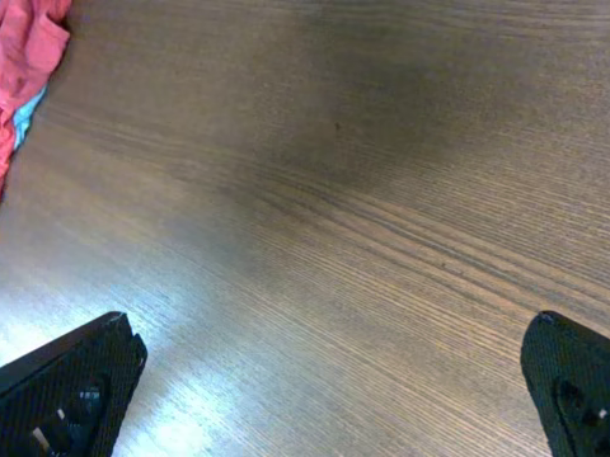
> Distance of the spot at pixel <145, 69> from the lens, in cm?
45.9 centimeters.
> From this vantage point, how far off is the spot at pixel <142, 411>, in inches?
14.6 inches.
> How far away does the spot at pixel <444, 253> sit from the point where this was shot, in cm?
26.2 centimeters.
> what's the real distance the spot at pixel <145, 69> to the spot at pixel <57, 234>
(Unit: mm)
211 millimeters.
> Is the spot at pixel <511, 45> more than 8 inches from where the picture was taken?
Yes.
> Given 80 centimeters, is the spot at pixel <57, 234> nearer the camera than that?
Yes.
